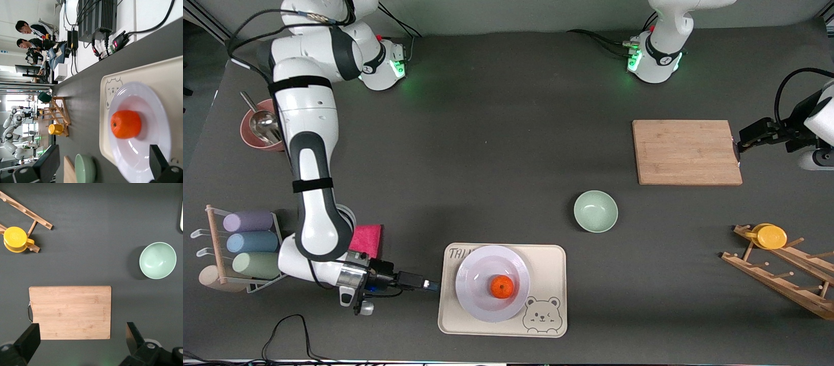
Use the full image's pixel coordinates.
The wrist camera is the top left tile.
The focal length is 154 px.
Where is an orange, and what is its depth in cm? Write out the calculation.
Pixel: (126, 124)
Opposite edges: (110, 125), (141, 123)
Span in pixels = √((141 − 110)² + (125 − 123)²) = 31 px
Actual span ≈ 7.2 cm
Distance = focal length × actual span / span in pixels = 154 × 7.2 / 31 = 35.8 cm
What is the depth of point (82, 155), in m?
0.597
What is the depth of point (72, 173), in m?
0.816
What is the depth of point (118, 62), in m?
0.460
